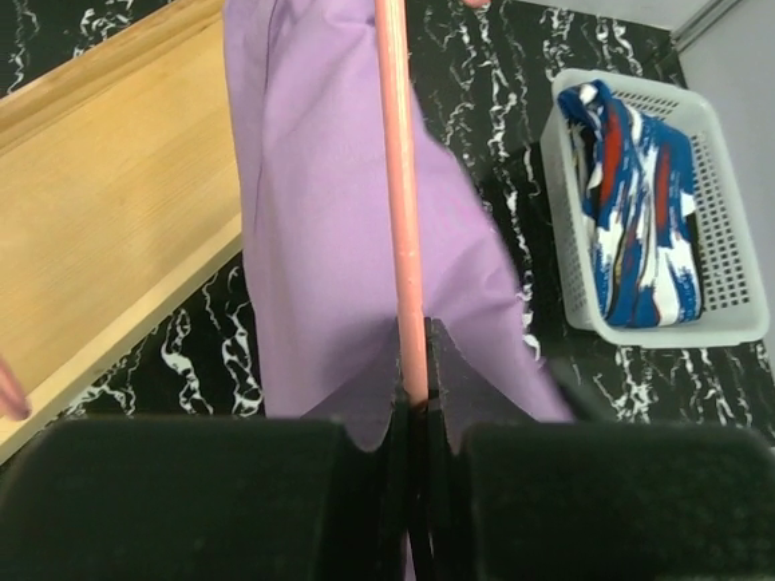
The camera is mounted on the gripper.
Hooking the wooden tray located at (121, 206) and towing it rightward across the picture would take it which way, away from the centre or toward the centre?
1. away from the centre
2. toward the centre
Answer: 2
If someone looks at this photo as it is, which side, left or right, should they search for the wooden tray located at (121, 206)?
1. left
2. right
Answer: 1
